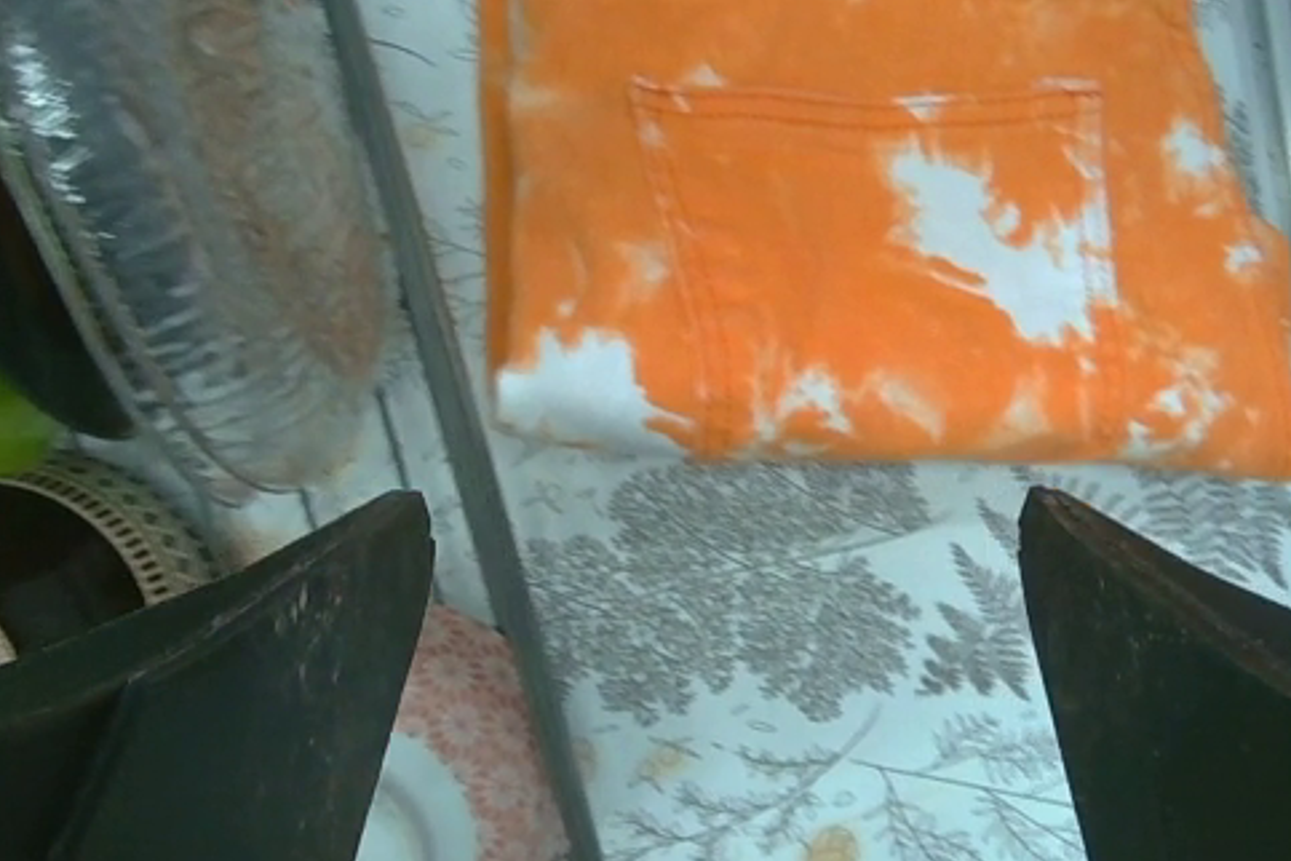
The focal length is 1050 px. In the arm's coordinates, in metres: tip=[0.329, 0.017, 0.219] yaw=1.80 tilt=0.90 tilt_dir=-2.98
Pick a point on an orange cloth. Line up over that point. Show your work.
Orange cloth: at (894, 132)
Where the gripper would land: (686, 465)
Gap right in the picture ~ 0.064 m
Gap up in the picture ~ 0.100 m
Picture right, in the arm's axes = (cos(yaw), sin(yaw)) = (cos(1.80), sin(1.80)) = (-0.227, 0.974)
Picture up, in the arm's axes = (-sin(yaw), cos(yaw)) = (-0.974, -0.227)
Move = gap right * picture right + gap up * picture up = 0.064 * (-0.227, 0.974) + 0.100 * (-0.974, -0.227) = (-0.112, 0.040) m
Target = tip + move = (0.329, 0.017) + (-0.112, 0.040) = (0.217, 0.057) m
Length of the move = sqrt((-0.112)**2 + 0.040**2) = 0.119 m
Lined up to begin with (within 0.02 m)? 0.119 >= 0.02, so no
